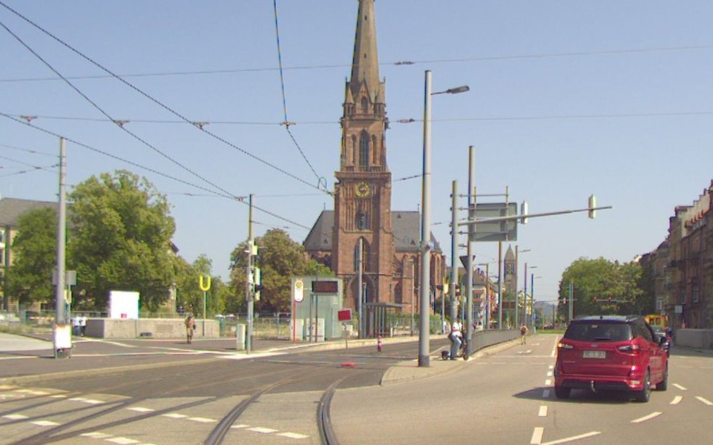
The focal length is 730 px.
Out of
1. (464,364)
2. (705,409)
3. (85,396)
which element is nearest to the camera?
(705,409)

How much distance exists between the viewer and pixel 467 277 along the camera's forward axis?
32.8 meters

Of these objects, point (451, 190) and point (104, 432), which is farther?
point (451, 190)

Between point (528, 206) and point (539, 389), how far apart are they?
53.5ft

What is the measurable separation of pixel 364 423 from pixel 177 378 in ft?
25.0

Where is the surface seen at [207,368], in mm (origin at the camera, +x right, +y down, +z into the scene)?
(-3859, 3632, 18754)

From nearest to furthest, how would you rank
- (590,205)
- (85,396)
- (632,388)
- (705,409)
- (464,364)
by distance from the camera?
1. (705,409)
2. (85,396)
3. (632,388)
4. (464,364)
5. (590,205)

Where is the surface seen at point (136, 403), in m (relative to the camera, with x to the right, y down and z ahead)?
(-3.50, 2.76, 11.52)

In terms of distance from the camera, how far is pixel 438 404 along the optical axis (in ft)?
37.7

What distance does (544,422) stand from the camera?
376 inches

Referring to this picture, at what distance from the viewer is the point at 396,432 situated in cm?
880

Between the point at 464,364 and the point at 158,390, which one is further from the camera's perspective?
the point at 464,364

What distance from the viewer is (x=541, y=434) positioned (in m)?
8.61

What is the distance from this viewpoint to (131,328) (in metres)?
51.1

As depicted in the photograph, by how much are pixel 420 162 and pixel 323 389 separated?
11.0 m

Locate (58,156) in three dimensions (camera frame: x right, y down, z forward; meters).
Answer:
(-10.82, -2.26, 27.41)

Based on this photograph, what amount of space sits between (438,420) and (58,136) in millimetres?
22038

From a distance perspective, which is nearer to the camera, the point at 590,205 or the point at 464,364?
the point at 464,364

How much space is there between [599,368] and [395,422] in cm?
501

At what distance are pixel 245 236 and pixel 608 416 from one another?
78.1 feet

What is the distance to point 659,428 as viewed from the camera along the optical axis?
896cm

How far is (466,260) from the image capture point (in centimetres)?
3274

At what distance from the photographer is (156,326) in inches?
2070
